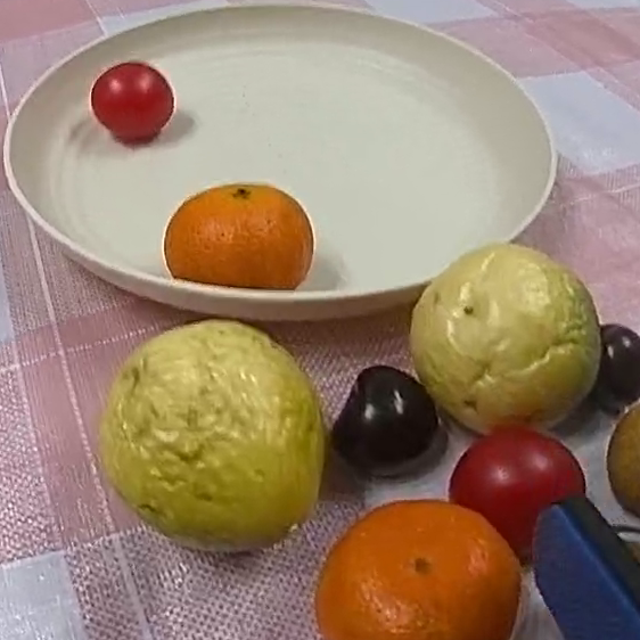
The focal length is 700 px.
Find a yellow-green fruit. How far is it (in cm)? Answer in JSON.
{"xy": [210, 428], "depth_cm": 12.9}
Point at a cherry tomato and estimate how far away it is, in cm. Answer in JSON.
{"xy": [133, 99], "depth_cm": 25.8}
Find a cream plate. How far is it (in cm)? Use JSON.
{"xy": [412, 150], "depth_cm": 26.5}
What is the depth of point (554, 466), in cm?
13.8
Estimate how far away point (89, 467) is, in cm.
17.3
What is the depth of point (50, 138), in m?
0.258
